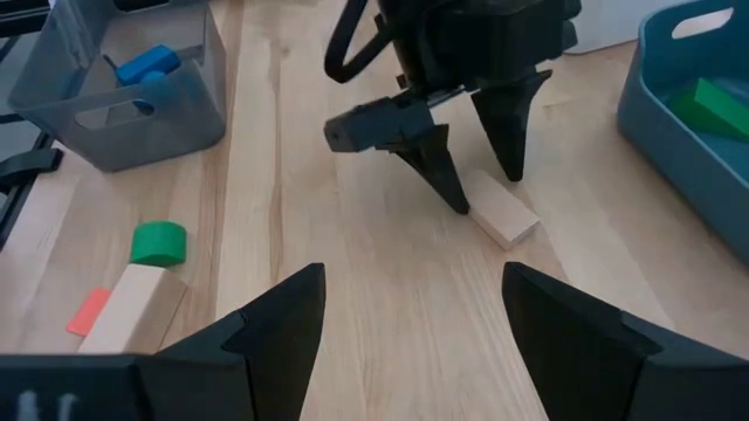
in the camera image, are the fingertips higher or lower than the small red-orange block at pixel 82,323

Higher.

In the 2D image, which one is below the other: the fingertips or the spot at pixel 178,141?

The fingertips.

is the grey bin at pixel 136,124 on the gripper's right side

No.

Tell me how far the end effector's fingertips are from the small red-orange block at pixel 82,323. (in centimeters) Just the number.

24.8

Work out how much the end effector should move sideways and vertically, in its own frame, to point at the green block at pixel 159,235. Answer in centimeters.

left by 16.8, down by 5.6

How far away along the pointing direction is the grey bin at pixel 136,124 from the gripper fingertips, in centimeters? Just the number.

21.2

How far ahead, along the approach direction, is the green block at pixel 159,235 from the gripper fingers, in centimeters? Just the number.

15.4

